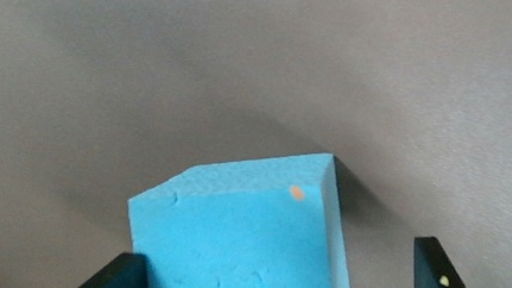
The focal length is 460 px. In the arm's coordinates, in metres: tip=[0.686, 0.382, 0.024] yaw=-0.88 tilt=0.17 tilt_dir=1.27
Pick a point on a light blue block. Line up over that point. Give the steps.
Light blue block: at (239, 258)
Where the gripper would land: (280, 244)
Error right in the image ≈ -0.008 m
Error up in the image ≈ 0.005 m, after correcting for the viewing angle (in raw pixels, the point is below the landing spot)
Image right, in the arm's axes = (cos(yaw), sin(yaw)) = (cos(-0.88), sin(-0.88)) = (0.637, -0.771)
Image up, in the arm's axes = (-sin(yaw), cos(yaw)) = (0.771, 0.637)
Move = error right * image right + error up * image up = -0.008 * (0.637, -0.771) + 0.005 * (0.771, 0.637) = (-0.001, 0.009) m
Goal = tip + move = (0.686, 0.382) + (-0.001, 0.009) = (0.685, 0.391) m
Distance to move = sqrt((-0.001)^2 + 0.009^2) = 0.009 m
Lined up to begin with (within 0.02 m)? 0.009 < 0.02, so yes
